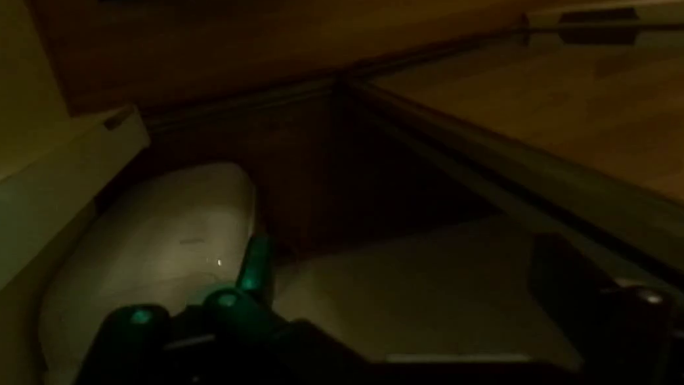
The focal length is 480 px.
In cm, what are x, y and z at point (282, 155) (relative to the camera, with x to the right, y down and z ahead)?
(-14.0, -8.6, 111.5)

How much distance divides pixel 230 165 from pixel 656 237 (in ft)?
2.98

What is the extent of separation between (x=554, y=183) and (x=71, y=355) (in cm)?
75.8

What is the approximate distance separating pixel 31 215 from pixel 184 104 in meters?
0.51

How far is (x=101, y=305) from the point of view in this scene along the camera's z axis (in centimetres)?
74.6

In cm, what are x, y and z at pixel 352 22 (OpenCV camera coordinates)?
(2.2, -36.3, 102.9)

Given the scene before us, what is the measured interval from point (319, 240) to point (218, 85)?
1.466 ft

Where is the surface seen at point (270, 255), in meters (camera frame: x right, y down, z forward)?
(-0.022, 0.019, 0.145)

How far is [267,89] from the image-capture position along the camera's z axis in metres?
1.05

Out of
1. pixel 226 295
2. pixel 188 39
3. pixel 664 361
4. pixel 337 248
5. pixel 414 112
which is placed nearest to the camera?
pixel 664 361

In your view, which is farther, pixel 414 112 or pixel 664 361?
pixel 414 112

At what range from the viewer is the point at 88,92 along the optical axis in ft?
3.27

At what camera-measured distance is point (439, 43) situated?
1.08 metres

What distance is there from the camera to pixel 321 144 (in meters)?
1.12

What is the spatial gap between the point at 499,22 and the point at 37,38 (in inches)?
38.52

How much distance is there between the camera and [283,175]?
1132mm

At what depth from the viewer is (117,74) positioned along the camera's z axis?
0.99 meters

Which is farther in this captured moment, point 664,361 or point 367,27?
point 367,27

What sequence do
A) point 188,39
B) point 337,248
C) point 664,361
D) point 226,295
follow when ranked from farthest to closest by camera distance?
point 337,248 → point 188,39 → point 226,295 → point 664,361

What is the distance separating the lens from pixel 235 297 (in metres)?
0.12

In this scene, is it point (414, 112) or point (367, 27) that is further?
point (367, 27)

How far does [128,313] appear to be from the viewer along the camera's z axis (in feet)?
0.34

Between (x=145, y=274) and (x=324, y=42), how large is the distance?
0.60m
